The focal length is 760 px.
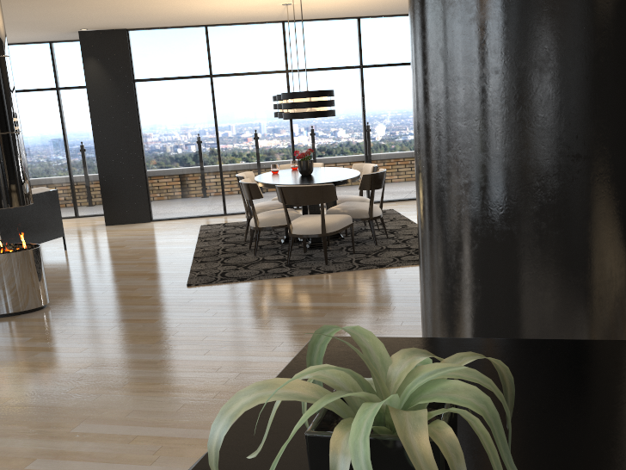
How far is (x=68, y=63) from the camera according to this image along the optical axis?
40.0ft

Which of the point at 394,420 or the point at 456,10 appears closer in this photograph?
the point at 394,420

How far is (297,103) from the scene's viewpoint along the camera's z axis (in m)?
7.58

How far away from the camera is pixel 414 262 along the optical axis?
23.7 feet

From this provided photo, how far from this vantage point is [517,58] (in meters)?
2.33

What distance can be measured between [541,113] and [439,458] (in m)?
1.81

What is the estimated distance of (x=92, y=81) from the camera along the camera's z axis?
11.0 meters

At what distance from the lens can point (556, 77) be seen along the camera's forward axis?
236 centimetres

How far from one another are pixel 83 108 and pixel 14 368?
8.03 meters

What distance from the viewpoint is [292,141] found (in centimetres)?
1147

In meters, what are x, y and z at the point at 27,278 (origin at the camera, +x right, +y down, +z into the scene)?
(-2.38, 0.37, 6.42)

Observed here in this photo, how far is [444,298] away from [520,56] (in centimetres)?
80

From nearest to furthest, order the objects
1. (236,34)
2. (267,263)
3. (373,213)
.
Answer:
(267,263) < (373,213) < (236,34)

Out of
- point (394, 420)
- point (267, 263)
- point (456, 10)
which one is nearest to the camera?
point (394, 420)

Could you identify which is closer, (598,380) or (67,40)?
(598,380)

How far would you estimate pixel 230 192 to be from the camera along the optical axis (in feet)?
37.9

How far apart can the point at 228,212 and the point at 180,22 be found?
9.05 ft

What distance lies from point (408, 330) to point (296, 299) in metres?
1.34

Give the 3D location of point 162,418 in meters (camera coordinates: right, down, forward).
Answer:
(-0.79, 0.97, 3.98)

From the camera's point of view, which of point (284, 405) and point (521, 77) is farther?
point (521, 77)

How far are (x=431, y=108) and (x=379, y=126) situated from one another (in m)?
9.25

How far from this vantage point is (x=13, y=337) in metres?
5.77

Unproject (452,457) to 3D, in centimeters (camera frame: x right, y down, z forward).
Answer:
(14, 22, 74)
